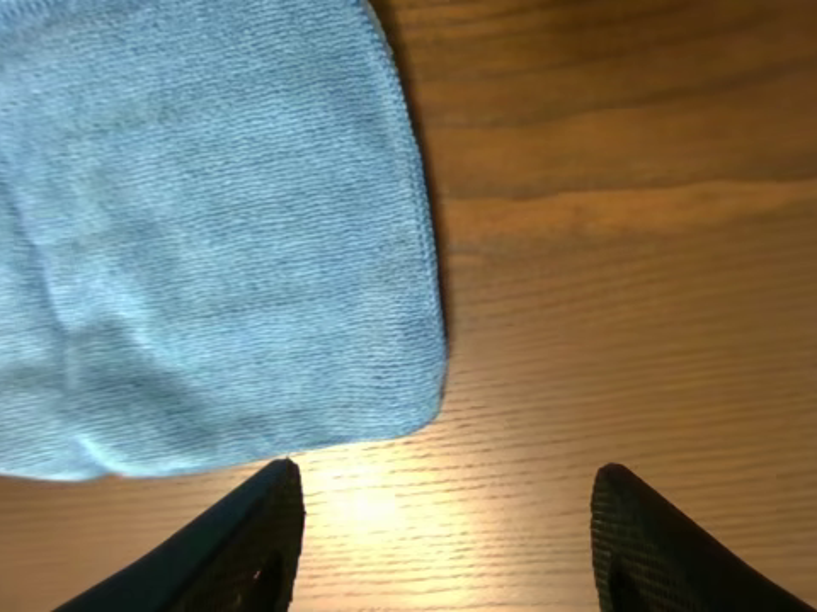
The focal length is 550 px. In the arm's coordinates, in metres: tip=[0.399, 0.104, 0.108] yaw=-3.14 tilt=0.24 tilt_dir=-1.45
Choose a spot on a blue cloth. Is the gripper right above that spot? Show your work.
Blue cloth: at (174, 315)
Spot straight below the gripper: (454, 335)
Offset right in the picture ≈ -0.108 m
Offset up in the picture ≈ 0.007 m
Picture right, in the arm's axes = (cos(yaw), sin(yaw)) = (cos(-3.14), sin(-3.14)) = (-1.000, -0.002)
Picture up, in the arm's axes = (-sin(yaw), cos(yaw)) = (0.002, -1.000)
Move = offset right * picture right + offset up * picture up = -0.108 * (-1.000, -0.002) + 0.007 * (0.002, -1.000) = (0.108, -0.007) m
New position = tip + move = (0.399, 0.104) + (0.108, -0.007) = (0.507, 0.097) m
Length of the move = sqrt(0.108^2 + (-0.007)^2) = 0.108 m
Lined up (within 0.02 m)? 0.108 >= 0.02, so no
